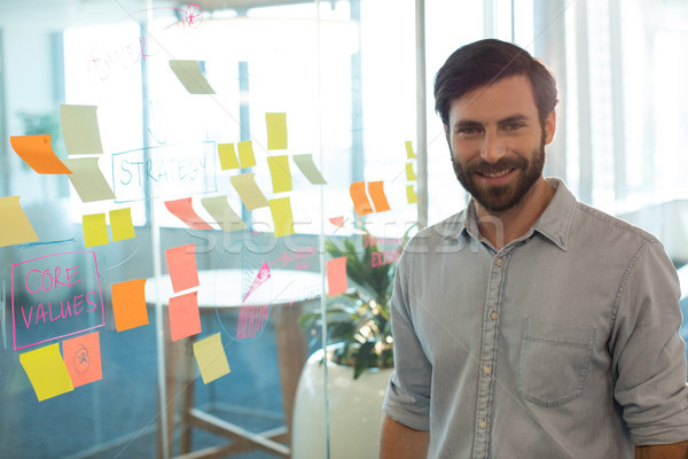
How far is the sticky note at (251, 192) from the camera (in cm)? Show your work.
Edge pixels: (240, 173), (258, 208)
Actual span: about 7.8 cm
Span in pixels = sqrt((258 - 240)^2 + (208 - 173)^2) = 39 px
Focal length: about 620 px
Distance = focal length * actual span / span in pixels = 620 * 7.8 / 39 = 124.0 cm
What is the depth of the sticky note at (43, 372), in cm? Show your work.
Edge pixels: (37, 348), (55, 397)
Actual span: about 7.6 cm
Span in pixels = sqrt((55 - 37)^2 + (397 - 348)^2) = 52 px
Distance = focal length * actual span / span in pixels = 620 * 7.6 / 52 = 90.6 cm
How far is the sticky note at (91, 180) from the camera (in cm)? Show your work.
Edge pixels: (62, 160), (114, 198)
Actual span: about 9.8 cm
Span in pixels = sqrt((114 - 62)^2 + (198 - 160)^2) = 64 px
Distance = focal length * actual span / span in pixels = 620 * 9.8 / 64 = 94.9 cm
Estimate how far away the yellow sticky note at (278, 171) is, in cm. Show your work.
Edge pixels: (277, 155), (283, 192)
Actual span: about 7.9 cm
Span in pixels = sqrt((283 - 277)^2 + (192 - 155)^2) = 37 px
Distance = focal length * actual span / span in pixels = 620 * 7.9 / 37 = 132.4 cm
